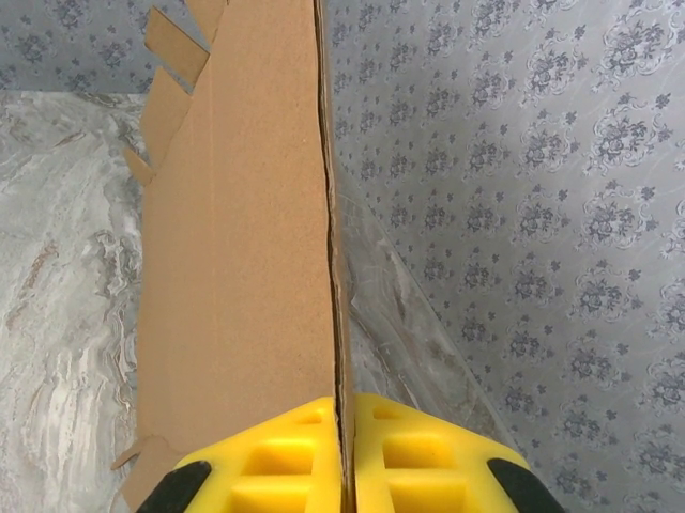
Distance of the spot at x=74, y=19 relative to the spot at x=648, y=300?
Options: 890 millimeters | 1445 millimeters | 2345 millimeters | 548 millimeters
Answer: 890 millimeters
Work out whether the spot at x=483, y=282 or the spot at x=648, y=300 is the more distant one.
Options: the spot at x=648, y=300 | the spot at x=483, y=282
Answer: the spot at x=483, y=282
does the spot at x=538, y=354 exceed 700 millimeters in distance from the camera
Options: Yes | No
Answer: No
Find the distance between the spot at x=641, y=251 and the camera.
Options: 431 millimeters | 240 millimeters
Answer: 431 millimeters
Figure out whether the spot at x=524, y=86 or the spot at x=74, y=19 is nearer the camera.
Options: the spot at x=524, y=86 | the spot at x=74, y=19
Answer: the spot at x=524, y=86
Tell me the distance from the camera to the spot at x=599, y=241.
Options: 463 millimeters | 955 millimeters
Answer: 463 millimeters
